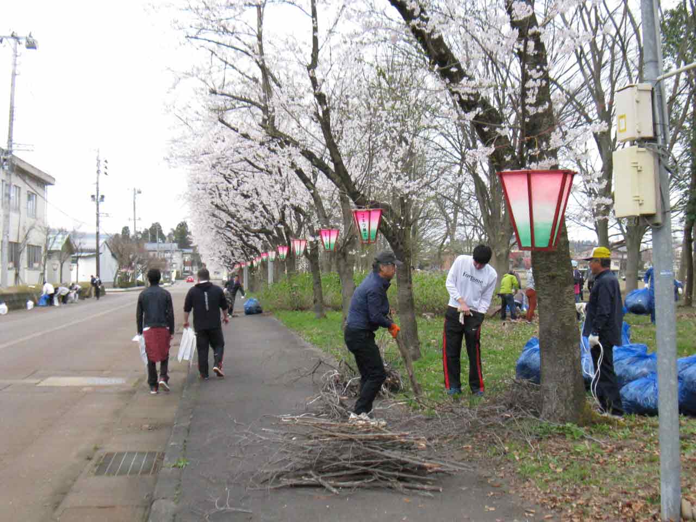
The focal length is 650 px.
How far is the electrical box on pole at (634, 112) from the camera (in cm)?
392.0
